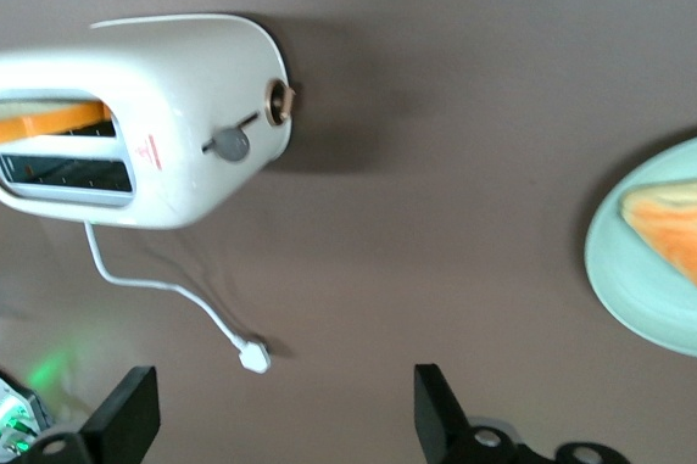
Moving the grey button at 230,141 which way, right or left, would make it more off-centre in the picture? Left.
Which side should I shove the toaster from, right or left, so it slides out of the frame across the more distant side edge? Left.
Would sliding the toaster leftward in the image start closing the horizontal gap to the copper-ringed dial? No.
